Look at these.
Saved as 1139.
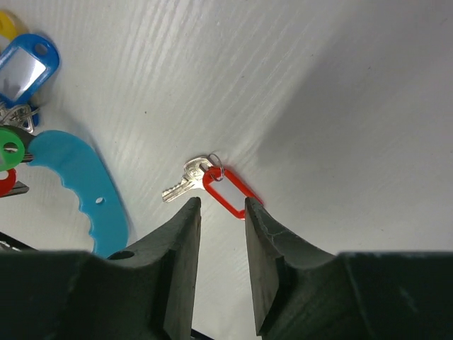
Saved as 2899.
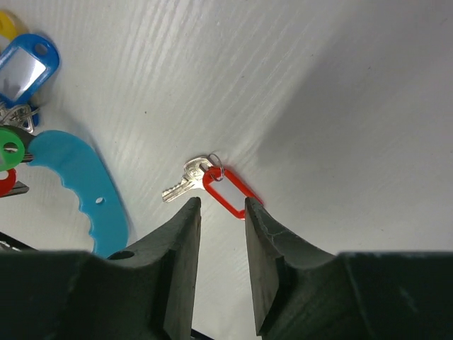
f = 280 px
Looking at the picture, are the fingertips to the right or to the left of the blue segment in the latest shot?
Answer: Right.
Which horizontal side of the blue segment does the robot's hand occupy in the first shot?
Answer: Right.
